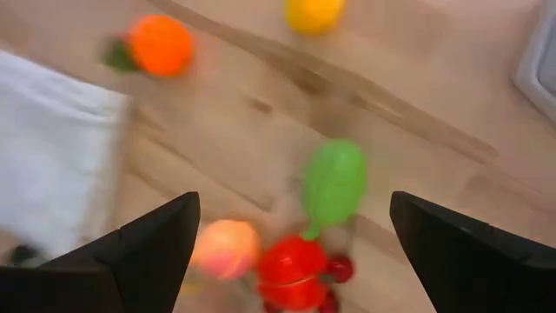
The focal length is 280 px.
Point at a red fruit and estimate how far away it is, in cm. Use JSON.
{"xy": [340, 264], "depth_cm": 23.5}
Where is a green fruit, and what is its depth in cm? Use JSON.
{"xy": [334, 178], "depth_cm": 20.6}
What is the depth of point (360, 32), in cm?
23.9
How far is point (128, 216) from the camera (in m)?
0.30
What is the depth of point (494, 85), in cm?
21.9
